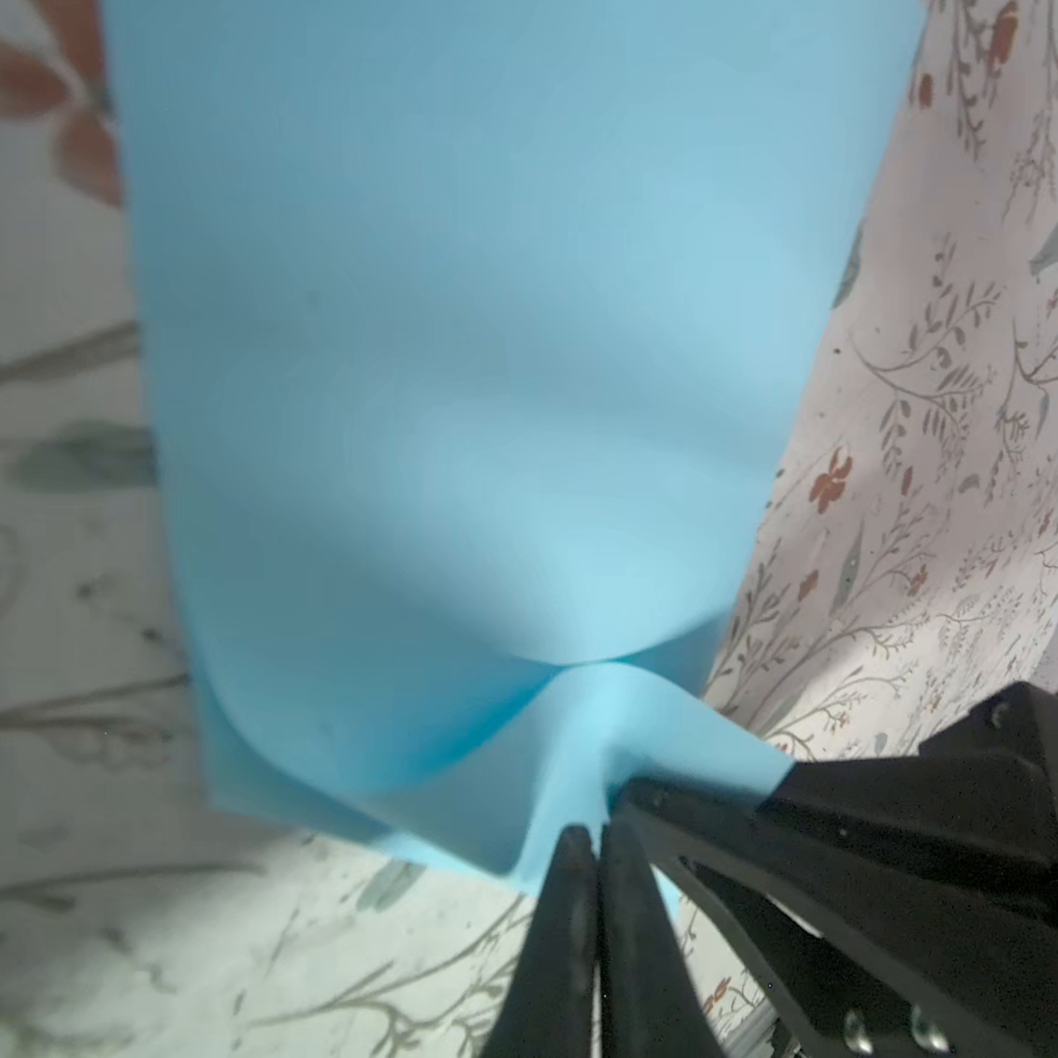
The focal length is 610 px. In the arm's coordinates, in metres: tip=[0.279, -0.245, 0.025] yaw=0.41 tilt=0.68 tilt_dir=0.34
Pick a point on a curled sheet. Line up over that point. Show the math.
Curled sheet: at (495, 203)
Where the gripper would land: (526, 772)
Offset right in the image: about 0.003 m
Offset up in the image: about 0.085 m
Image right, in the arm's axes = (cos(yaw), sin(yaw)) = (cos(0.41), sin(0.41)) = (0.917, 0.399)
Image up, in the arm's axes = (-sin(yaw), cos(yaw)) = (-0.399, 0.917)
Move = offset right * image right + offset up * image up = 0.003 * (0.917, 0.399) + 0.085 * (-0.399, 0.917) = (-0.031, 0.079) m
Target = tip + move = (0.279, -0.245) + (-0.031, 0.079) = (0.248, -0.166) m
Distance to move = sqrt((-0.031)^2 + 0.079^2) = 0.085 m
Already lined up (within 0.02 m)? 0.085 >= 0.02, so no
